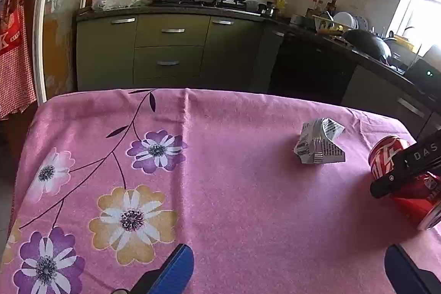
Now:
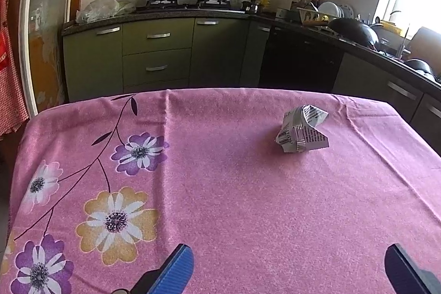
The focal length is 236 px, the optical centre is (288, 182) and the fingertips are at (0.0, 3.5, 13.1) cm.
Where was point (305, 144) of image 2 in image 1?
[323, 157]
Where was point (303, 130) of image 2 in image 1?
[321, 143]
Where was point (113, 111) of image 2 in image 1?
[130, 105]
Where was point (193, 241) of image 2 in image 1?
[213, 246]
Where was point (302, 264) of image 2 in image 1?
[317, 275]
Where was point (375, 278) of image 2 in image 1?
[383, 291]
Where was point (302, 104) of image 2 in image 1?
[320, 116]
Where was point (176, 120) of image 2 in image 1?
[194, 121]
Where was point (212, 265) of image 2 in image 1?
[231, 272]
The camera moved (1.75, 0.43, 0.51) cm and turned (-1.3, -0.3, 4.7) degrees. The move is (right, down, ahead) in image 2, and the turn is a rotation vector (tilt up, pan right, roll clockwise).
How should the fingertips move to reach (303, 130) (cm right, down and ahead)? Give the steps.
In image 1: (321, 143)
Lens distortion: small
With the camera's turn undone = (321, 143) rotated by (1.3, 0.3, -4.7) degrees = (319, 135)
Shift in x = 319 - 303 = 16 px
Pixels from centre = 319 - 288 = 31 px
Depth = (focal length × move right - pixels from centre × move ahead) / shift = (236 × 1.75 - 31 × 0.51) / 16 = (413 - 15.81) / 16 = 397.19 / 16 = 24.8 cm
Right of the camera = (x - centre x) × depth / focal length = (303 - 288) × 24.8 / 236 = 1.6 cm
Down from the camera = (y - centre y) × depth / focal length = (130 - 182) × 24.8 / 236 = -5.5 cm
Offset = (right, down, depth) - fingertips = (1.6, -5.5, 24.8) - (0.0, 3.5, 13.1) = (1.6, -9.0, 11.7) cm
If I closed now, would that point be between the fingertips? no
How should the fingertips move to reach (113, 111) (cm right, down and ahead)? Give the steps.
In image 1: (130, 105)
Lens distortion: too large to triangulate
Estimated depth ≈ 21.4 cm
Right of the camera ≈ -20.9 cm
Down from the camera ≈ -8.4 cm
Offset = (right, down, depth) - fingertips = (-20.9, -8.4, 21.4) - (0.0, 3.5, 13.1) = (-20.9, -11.9, 8.3) cm
If I closed now, would that point be between the fingertips? no
